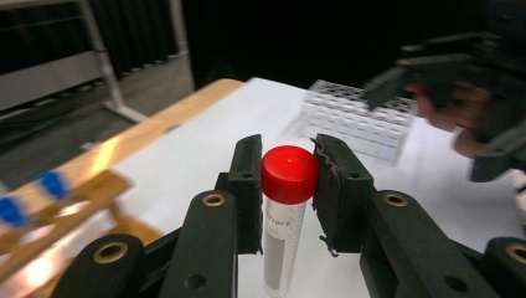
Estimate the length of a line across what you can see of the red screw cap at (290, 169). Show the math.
Actual size: about 2.1 cm
Endpoints: (290, 145), (290, 204)
Size in the image = 204 - 145 = 59 px
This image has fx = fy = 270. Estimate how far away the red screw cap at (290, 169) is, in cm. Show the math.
Depth = focal length * actual size / size in the image = 270 * 2.1 / 59 = 9.6 cm
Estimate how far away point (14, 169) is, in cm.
131.6
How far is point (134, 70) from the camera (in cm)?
226.9
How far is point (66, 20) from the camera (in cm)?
172.0
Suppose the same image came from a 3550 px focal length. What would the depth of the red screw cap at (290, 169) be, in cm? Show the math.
Depth = focal length * actual size / size in the image = 3550 * 2.1 / 59 = 126.4 cm
